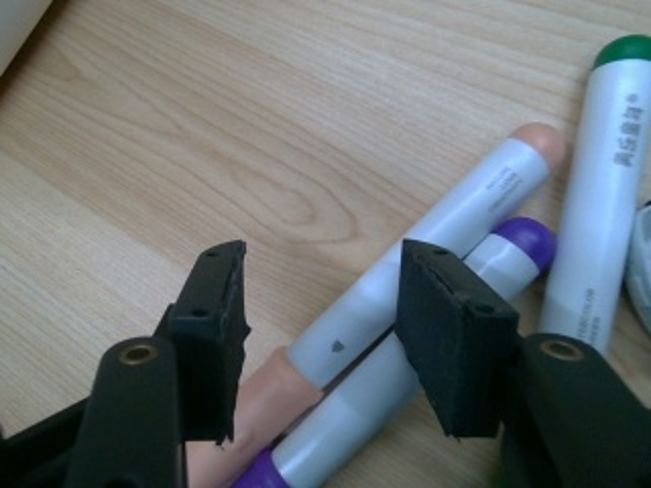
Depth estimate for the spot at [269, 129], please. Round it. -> 14 cm
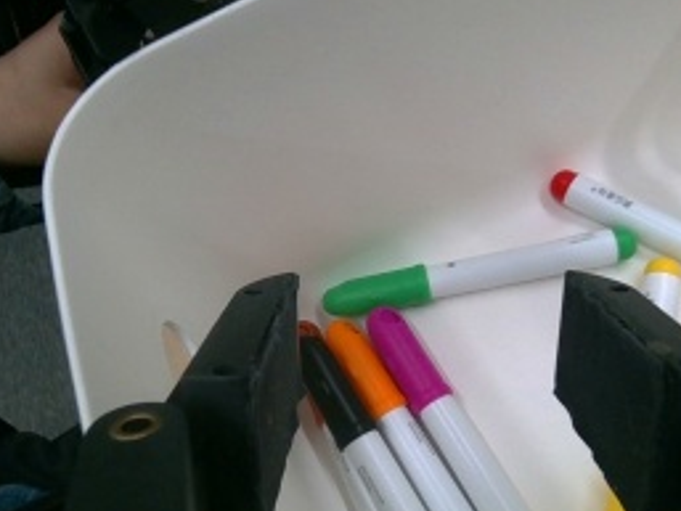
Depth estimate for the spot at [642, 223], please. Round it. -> 23 cm
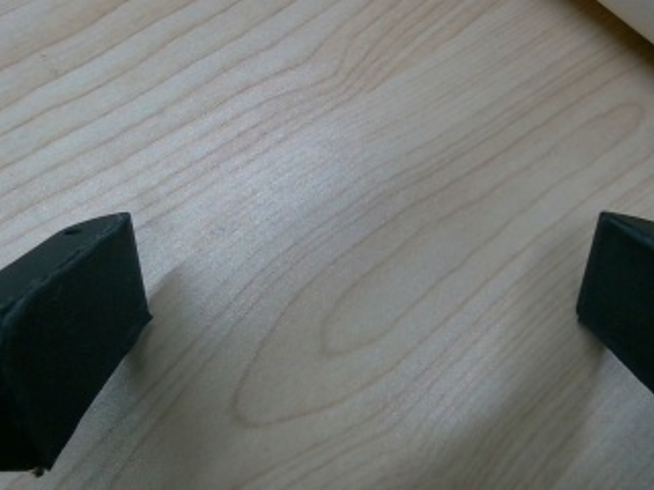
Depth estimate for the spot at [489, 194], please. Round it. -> 11 cm
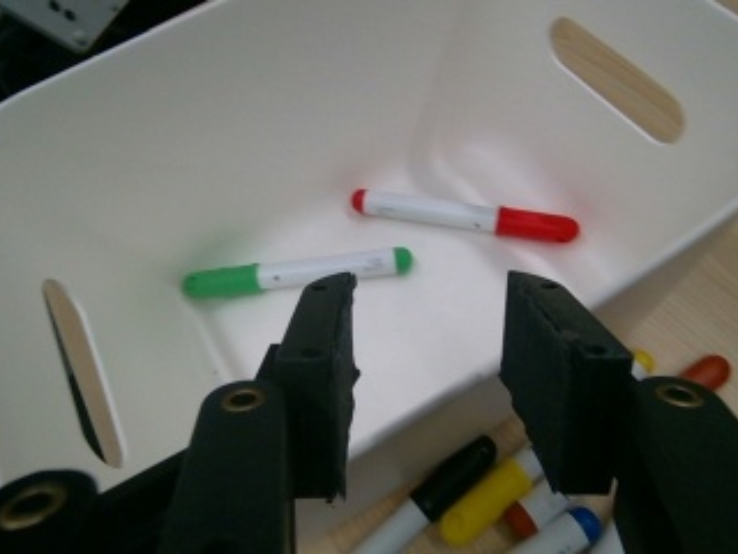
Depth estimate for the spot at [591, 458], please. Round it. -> 7 cm
